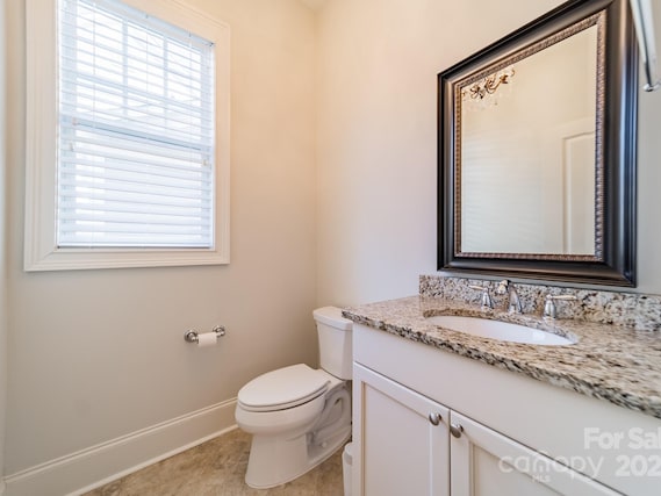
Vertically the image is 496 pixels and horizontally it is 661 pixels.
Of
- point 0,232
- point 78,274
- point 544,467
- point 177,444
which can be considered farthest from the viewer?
point 177,444

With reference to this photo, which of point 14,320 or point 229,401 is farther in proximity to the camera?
point 229,401

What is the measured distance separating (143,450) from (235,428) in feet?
1.55

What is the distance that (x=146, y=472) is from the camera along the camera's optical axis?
141 centimetres

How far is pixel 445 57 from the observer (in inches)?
51.7

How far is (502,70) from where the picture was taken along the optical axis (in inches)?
44.0

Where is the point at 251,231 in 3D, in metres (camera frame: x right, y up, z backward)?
(-0.50, 0.10, -1.82)

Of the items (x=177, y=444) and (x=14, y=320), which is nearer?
(x=14, y=320)

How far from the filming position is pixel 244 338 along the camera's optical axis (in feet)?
5.87

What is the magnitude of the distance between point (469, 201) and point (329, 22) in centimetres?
167

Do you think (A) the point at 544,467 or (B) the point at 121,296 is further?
(B) the point at 121,296

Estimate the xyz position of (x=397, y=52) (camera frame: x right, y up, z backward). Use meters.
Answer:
(0.36, 1.04, -1.52)

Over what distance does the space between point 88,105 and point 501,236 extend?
1918 mm

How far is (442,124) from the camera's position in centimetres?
131

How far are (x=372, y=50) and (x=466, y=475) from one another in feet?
6.43

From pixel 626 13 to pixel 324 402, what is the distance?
1823 millimetres

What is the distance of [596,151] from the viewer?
34.6 inches

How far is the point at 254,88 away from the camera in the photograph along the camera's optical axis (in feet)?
5.97

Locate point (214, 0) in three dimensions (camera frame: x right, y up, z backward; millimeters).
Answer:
(-671, 1432, -1657)

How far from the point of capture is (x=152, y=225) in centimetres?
151

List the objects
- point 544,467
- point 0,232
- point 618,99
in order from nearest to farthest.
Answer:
point 544,467 → point 618,99 → point 0,232

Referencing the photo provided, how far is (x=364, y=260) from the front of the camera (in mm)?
1735

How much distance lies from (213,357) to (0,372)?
0.83 meters
